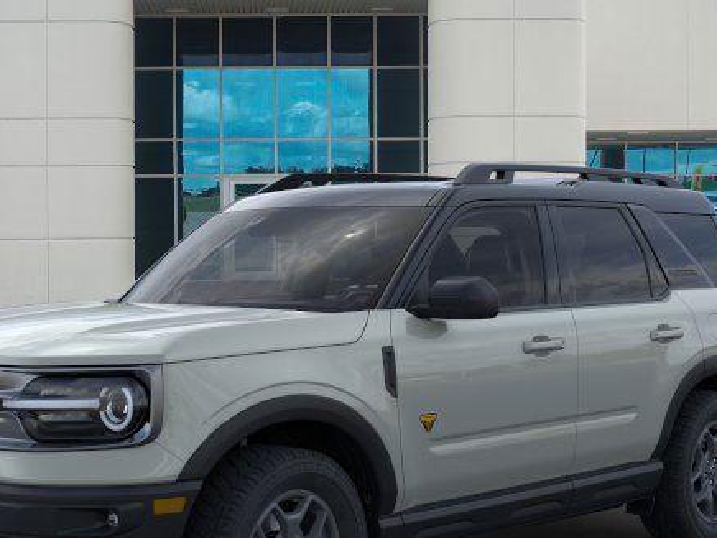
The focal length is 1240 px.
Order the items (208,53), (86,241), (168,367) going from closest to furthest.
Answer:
1. (168,367)
2. (86,241)
3. (208,53)

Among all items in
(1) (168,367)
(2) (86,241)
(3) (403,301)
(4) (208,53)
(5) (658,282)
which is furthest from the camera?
(4) (208,53)

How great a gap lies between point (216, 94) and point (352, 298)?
22.8 m

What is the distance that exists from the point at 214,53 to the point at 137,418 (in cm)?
2382

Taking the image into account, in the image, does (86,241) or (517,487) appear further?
(86,241)

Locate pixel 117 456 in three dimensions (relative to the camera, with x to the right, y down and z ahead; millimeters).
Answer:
(-827, 643, 4257)

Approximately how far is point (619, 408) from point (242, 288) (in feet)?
6.26

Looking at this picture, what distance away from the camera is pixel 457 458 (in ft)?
17.1

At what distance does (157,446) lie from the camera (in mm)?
4282

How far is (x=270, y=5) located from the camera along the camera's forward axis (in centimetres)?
2616

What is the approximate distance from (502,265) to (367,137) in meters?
21.9

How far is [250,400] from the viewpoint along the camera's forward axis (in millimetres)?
4523

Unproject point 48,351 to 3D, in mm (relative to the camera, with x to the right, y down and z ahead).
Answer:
(-1089, 289, 4351)

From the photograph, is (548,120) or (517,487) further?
(548,120)

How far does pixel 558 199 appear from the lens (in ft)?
19.9

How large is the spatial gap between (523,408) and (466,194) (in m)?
0.99

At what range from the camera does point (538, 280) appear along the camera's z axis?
5.80 m

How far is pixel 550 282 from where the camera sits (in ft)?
19.2

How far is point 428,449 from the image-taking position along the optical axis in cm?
510

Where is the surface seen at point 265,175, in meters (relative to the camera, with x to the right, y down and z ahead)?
(-2.04, -2.06, 27.19)

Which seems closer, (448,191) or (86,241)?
(448,191)

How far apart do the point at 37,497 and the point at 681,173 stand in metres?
30.7

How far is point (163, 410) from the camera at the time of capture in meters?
4.30
